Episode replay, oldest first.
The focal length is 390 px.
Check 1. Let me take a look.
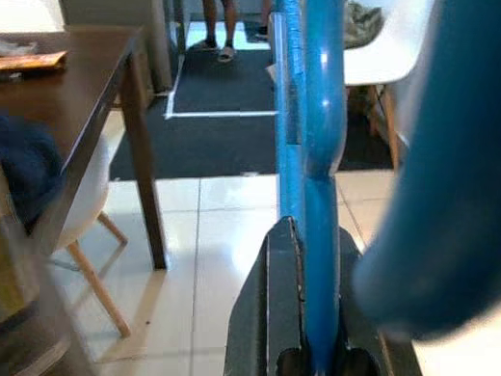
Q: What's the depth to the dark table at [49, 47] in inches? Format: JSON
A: {"estimate_in": 32.1}
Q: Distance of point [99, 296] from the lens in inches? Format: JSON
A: {"estimate_in": 37.8}
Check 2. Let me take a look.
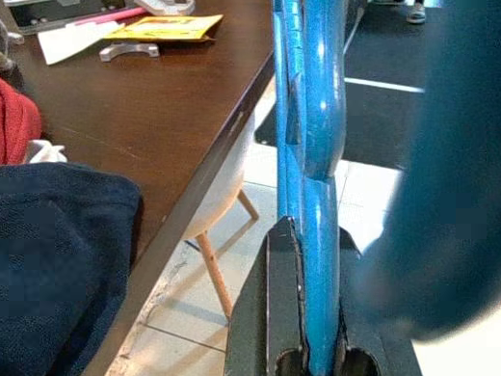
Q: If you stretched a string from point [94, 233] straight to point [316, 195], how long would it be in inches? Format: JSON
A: {"estimate_in": 7.6}
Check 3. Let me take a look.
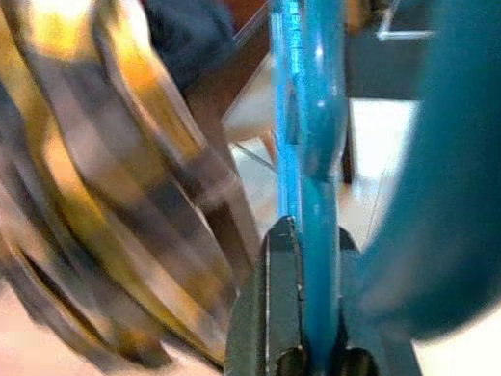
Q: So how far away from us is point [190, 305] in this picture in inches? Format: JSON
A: {"estimate_in": 15.4}
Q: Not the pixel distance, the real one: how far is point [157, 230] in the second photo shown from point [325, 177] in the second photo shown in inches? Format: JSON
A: {"estimate_in": 8.4}
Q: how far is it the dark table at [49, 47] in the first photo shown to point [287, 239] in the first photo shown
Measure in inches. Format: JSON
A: {"estimate_in": 35.1}
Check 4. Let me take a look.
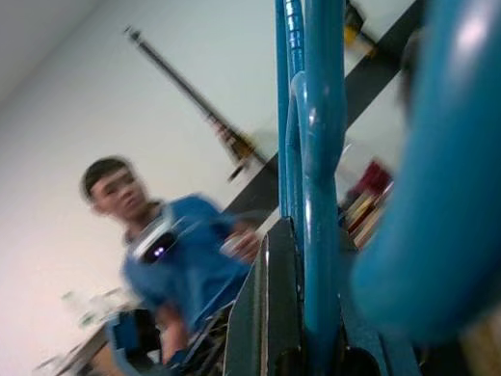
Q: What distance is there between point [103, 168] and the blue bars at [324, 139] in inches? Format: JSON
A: {"estimate_in": 55.6}
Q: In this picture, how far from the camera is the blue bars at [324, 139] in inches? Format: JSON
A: {"estimate_in": 2.4}
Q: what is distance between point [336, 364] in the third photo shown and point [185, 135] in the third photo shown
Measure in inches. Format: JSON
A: {"estimate_in": 10.8}
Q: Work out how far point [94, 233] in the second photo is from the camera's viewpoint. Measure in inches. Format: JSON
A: {"estimate_in": 9.0}
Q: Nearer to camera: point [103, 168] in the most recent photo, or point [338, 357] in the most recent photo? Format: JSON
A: {"estimate": "point [338, 357] in the most recent photo"}
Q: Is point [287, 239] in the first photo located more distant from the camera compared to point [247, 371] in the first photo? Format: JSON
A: {"estimate": true}
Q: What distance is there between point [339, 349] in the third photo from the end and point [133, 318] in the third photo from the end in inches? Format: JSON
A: {"estimate_in": 8.4}
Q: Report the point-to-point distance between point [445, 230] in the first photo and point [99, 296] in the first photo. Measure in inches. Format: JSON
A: {"estimate_in": 40.1}
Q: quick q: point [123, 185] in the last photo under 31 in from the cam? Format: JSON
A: {"estimate": false}
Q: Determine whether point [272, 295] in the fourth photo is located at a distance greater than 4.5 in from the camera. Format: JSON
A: {"estimate": false}
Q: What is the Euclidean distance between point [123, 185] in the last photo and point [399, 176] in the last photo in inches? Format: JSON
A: {"estimate_in": 54.2}
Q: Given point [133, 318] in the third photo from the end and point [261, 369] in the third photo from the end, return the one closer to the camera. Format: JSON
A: {"estimate": "point [261, 369] in the third photo from the end"}
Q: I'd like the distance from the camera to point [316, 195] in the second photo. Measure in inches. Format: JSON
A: {"estimate_in": 2.5}
